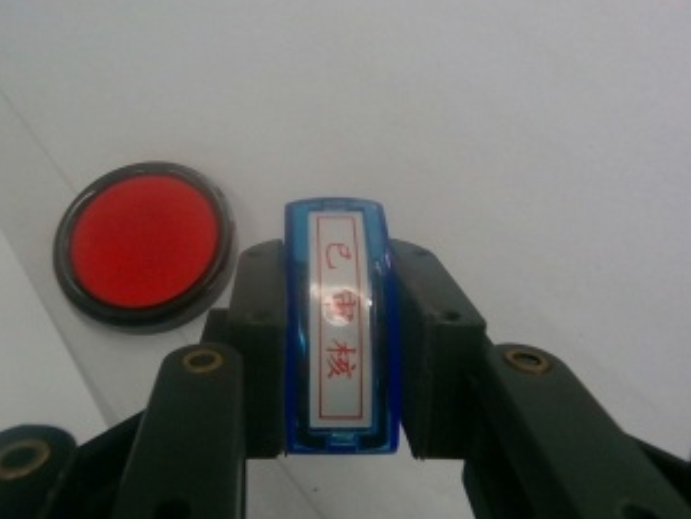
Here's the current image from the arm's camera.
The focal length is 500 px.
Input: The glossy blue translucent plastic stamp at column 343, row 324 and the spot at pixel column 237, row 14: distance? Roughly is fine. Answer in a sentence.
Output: The estimated distance from the spot at pixel column 237, row 14 to the glossy blue translucent plastic stamp at column 343, row 324 is 0.22 m.
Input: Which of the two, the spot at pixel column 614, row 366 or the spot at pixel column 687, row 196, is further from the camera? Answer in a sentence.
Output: Checking the spot at pixel column 614, row 366 against the spot at pixel column 687, row 196, the farther from the camera turns out to be the spot at pixel column 687, row 196.
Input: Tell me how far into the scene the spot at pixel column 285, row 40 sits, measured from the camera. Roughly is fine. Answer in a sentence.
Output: The range from the camera to the spot at pixel column 285, row 40 is 0.24 m.
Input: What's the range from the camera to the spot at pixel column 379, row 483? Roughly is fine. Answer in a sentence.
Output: The estimated depth of the spot at pixel column 379, row 483 from the camera is 0.17 m.
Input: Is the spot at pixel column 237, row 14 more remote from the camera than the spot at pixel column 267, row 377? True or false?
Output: true
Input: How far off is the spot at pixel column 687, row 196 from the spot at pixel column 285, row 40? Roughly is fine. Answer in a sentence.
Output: The straight-line distance between the spot at pixel column 285, row 40 and the spot at pixel column 687, row 196 is 0.19 m.
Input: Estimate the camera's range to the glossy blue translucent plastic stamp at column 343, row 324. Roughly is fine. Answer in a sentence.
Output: In this image, the depth of the glossy blue translucent plastic stamp at column 343, row 324 is roughly 0.08 m.
